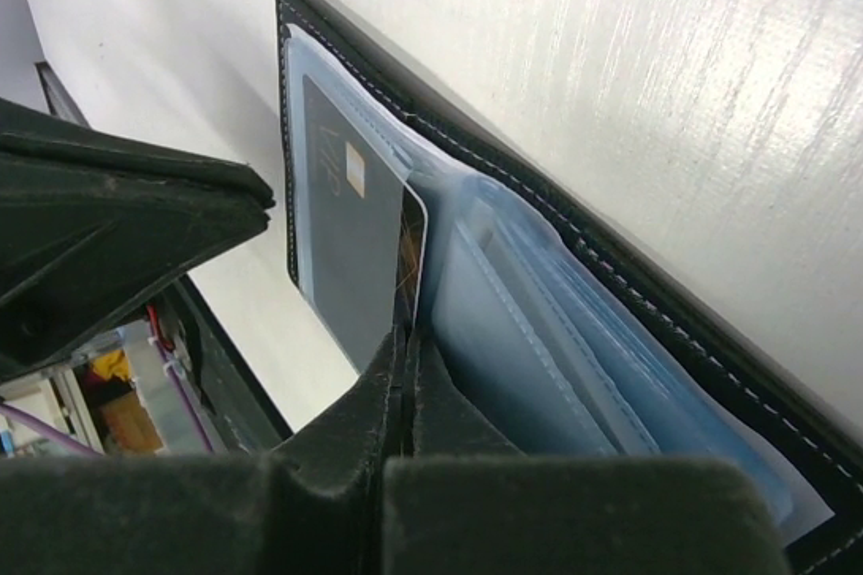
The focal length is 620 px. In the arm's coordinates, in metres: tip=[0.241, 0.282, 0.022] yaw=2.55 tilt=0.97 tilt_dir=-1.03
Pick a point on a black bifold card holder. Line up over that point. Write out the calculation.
Black bifold card holder: pixel (426, 228)
Where the gripper would land: (440, 333)
Error right in the picture ≈ 0.013 m (measured parallel to the ground, though from here the point appears left of the landing spot)
Error up in the picture ≈ 0.038 m
Picture right, in the arm's axes = (cos(yaw), sin(yaw)) = (cos(2.55), sin(2.55)) = (-0.830, 0.558)
Picture up, in the arm's axes = (-sin(yaw), cos(yaw)) = (-0.558, -0.830)
Move = error right × picture right + error up × picture up = 0.013 × (-0.830, 0.558) + 0.038 × (-0.558, -0.830) = (-0.032, -0.024) m
Target = tip + move = (0.241, 0.282) + (-0.032, -0.024) = (0.209, 0.258) m
Distance to move = √((-0.032)² + (-0.024)²) = 0.040 m
Lined up to begin with (within 0.02 m)? 0.040 ≥ 0.02, so no
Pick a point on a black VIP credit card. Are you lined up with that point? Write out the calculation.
Black VIP credit card: pixel (366, 214)
Where the gripper would land: (440, 333)
Error right in the picture ≈ -0.012 m
Error up in the picture ≈ 0.032 m
Picture right, in the arm's axes = (cos(yaw), sin(yaw)) = (cos(2.55), sin(2.55)) = (-0.830, 0.558)
Picture up, in the arm's axes = (-sin(yaw), cos(yaw)) = (-0.558, -0.830)
Move = error right × picture right + error up × picture up = -0.012 × (-0.830, 0.558) + 0.032 × (-0.558, -0.830) = (-0.008, -0.033) m
Target = tip + move = (0.241, 0.282) + (-0.008, -0.033) = (0.233, 0.249) m
Distance to move = √((-0.008)² + (-0.033)²) = 0.034 m
Lined up (within 0.02 m)? 0.034 ≥ 0.02, so no
